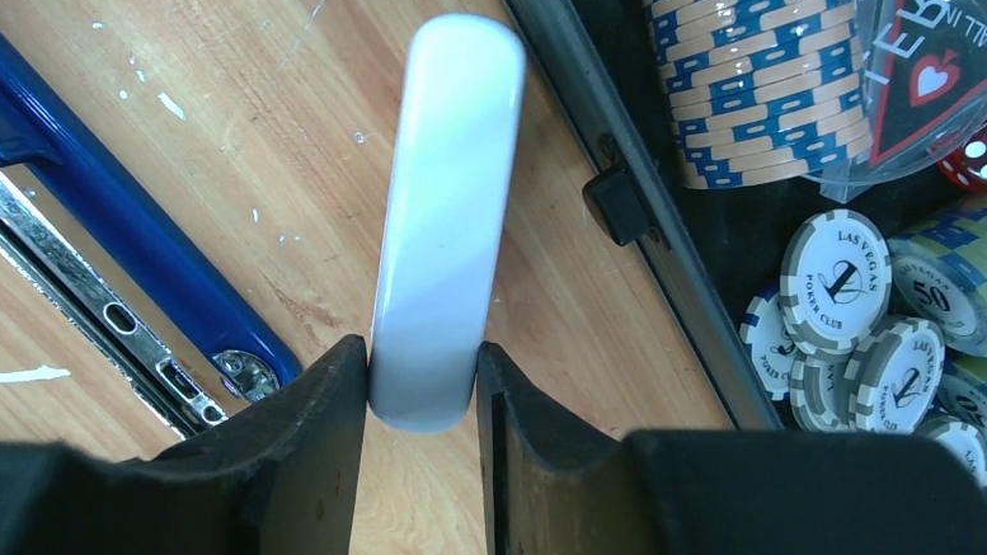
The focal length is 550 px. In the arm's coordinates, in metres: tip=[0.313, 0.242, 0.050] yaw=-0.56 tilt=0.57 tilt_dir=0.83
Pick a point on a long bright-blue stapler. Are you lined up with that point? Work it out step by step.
Long bright-blue stapler: at (9, 158)
Where the gripper would land: (421, 350)
Error right in the image ≈ -0.101 m
Error up in the image ≈ 0.054 m
Image right, in the arm's axes = (cos(yaw), sin(yaw)) = (cos(-0.56), sin(-0.56)) = (0.847, -0.531)
Image up, in the arm's axes = (-sin(yaw), cos(yaw)) = (0.531, 0.847)
Move = error right × image right + error up × image up = -0.101 × (0.847, -0.531) + 0.054 × (0.531, 0.847) = (-0.057, 0.099) m
Target = tip + move = (0.313, 0.242) + (-0.057, 0.099) = (0.256, 0.341) m
Distance to move = √((-0.057)² + 0.099²) = 0.114 m
Lined up (within 0.02 m)? 0.114 ≥ 0.02, so no
